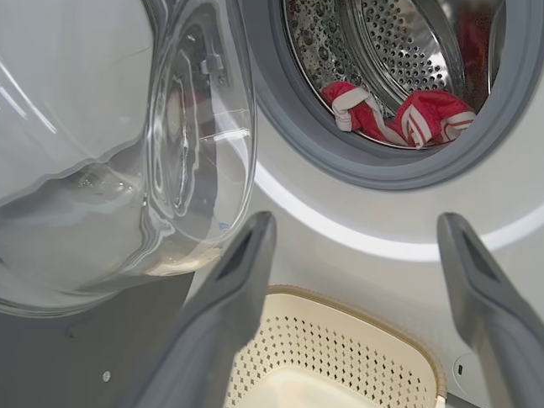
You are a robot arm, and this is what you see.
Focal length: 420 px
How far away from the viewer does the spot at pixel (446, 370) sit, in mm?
480mm
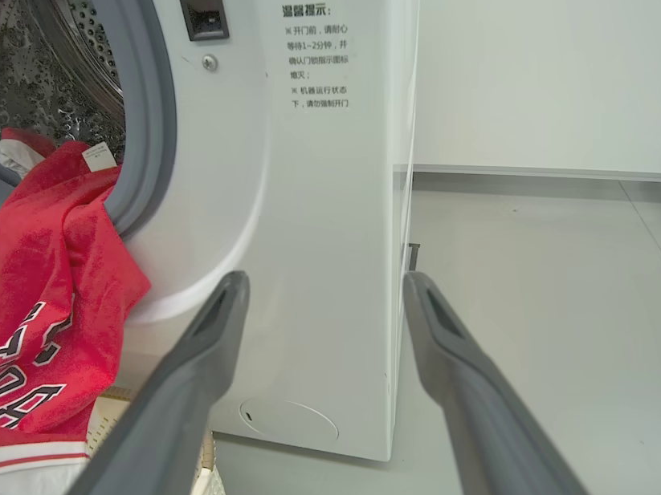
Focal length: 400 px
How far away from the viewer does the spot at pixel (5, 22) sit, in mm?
523mm
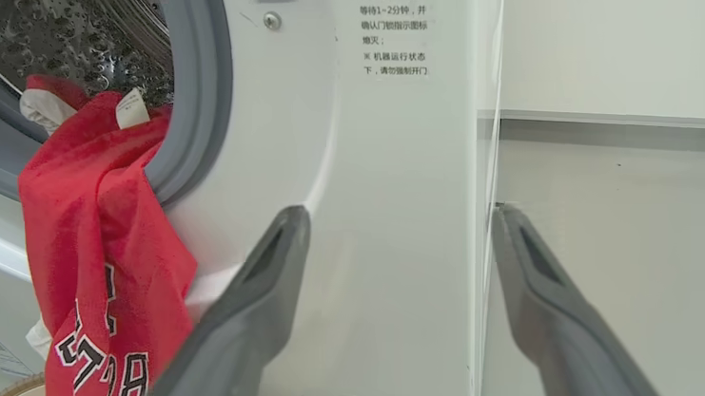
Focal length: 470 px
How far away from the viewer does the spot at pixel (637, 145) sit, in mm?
872mm
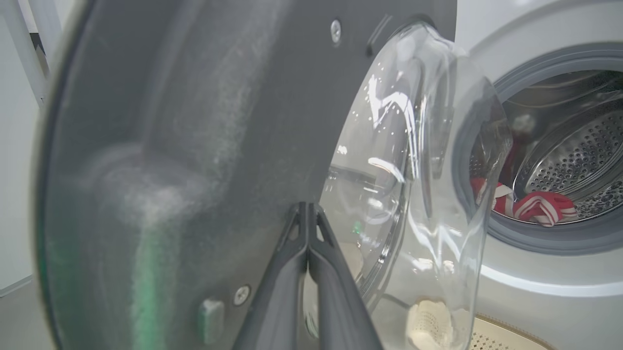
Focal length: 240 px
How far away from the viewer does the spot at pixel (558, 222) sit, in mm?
409mm
